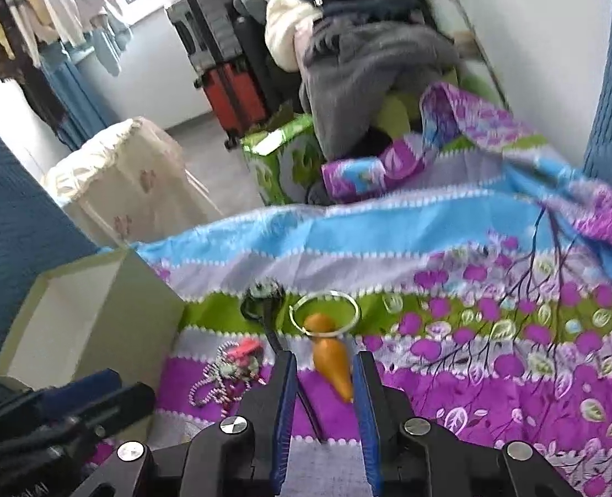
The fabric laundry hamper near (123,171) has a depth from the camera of 26.4 inches.
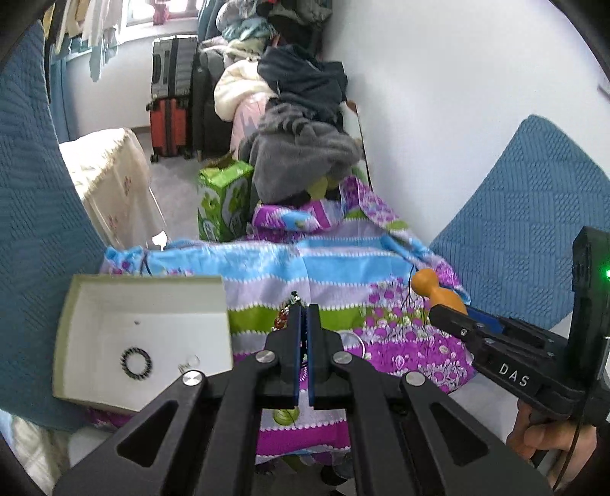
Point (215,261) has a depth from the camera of 16.0 inches.
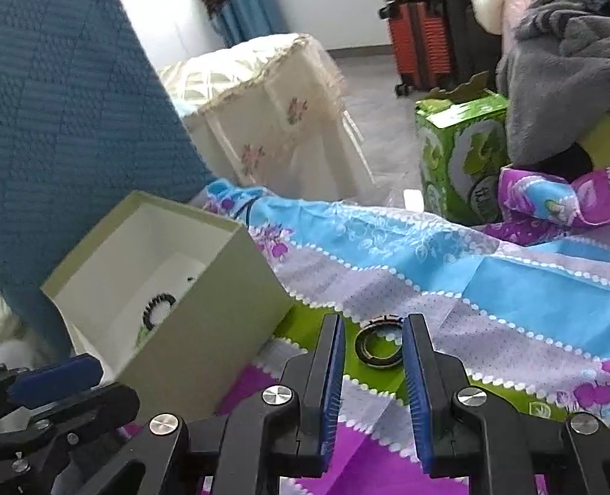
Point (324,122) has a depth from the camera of 31.0 inches.
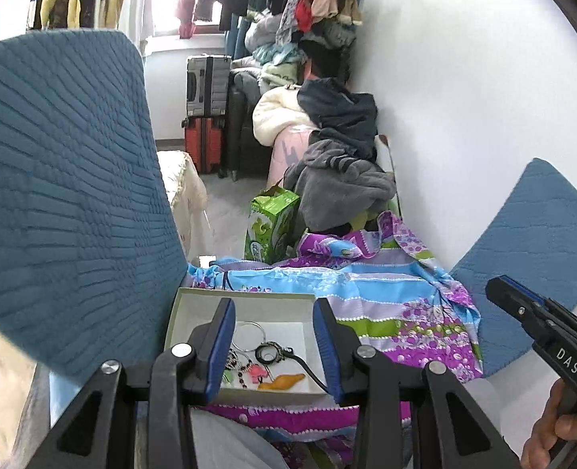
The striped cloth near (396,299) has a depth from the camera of 22.8 inches.
